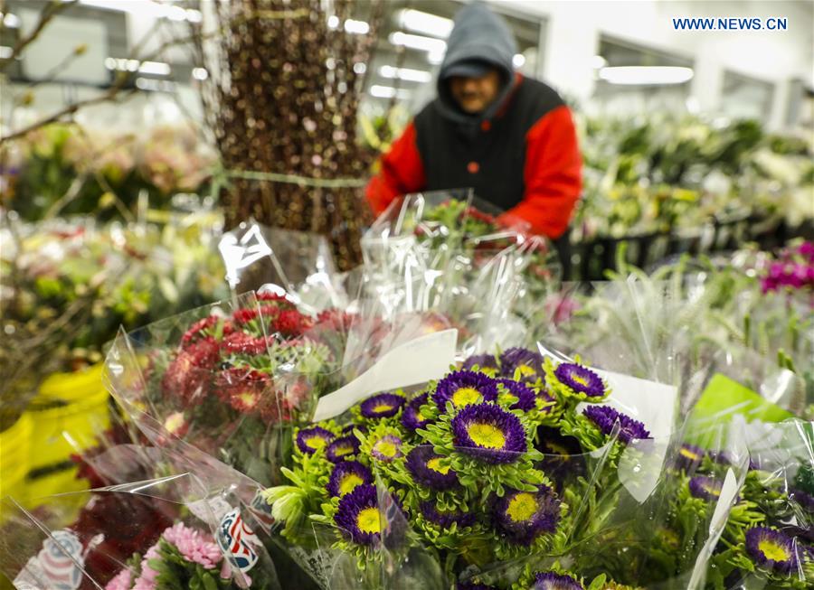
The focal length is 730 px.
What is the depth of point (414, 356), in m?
0.798
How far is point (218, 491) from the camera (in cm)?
72.9
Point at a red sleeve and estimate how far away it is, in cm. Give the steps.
Position in the image: (550, 174)
Endpoints: (543, 234), (559, 107)
Size in pixels = sqrt((559 - 543)**2 + (234 - 107)**2) = 128 px
Physical size ~ 35.2 cm
Distance = focal length * physical size / size in pixels = 730 * 35.2 / 128 = 200.8 cm
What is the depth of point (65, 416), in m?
1.119
